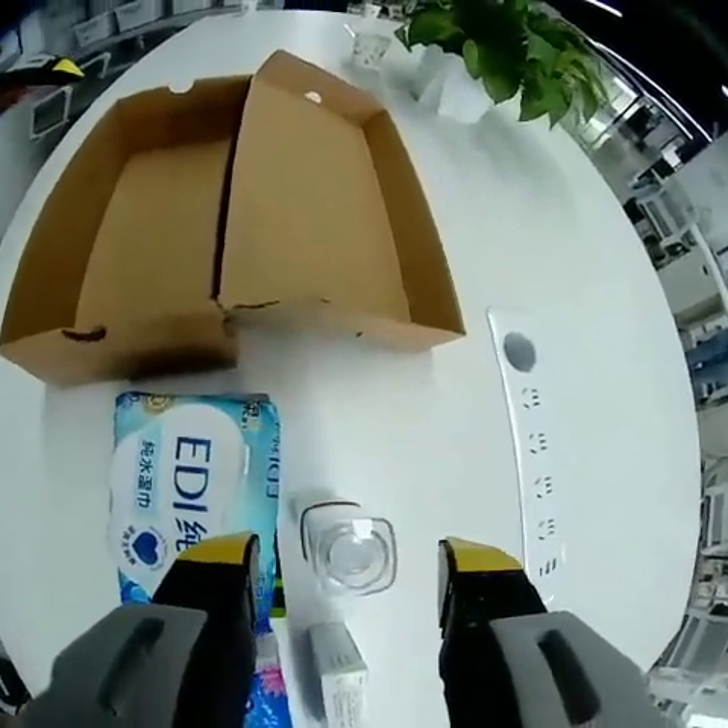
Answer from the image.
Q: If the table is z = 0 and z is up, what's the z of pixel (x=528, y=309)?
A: Roughly 0.0 inches.
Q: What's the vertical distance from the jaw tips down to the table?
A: Roughly 3.5 inches.
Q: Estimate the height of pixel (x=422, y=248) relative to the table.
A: Roughly 1.2 inches.
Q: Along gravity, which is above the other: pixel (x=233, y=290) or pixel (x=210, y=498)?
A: Pixel (x=233, y=290).
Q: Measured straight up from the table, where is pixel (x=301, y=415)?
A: Roughly 0.0 inches.
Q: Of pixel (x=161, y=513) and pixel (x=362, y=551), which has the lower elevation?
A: Pixel (x=161, y=513).
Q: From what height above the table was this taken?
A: Roughly 8.6 inches.
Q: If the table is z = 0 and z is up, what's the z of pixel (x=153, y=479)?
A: Roughly 2.6 inches.
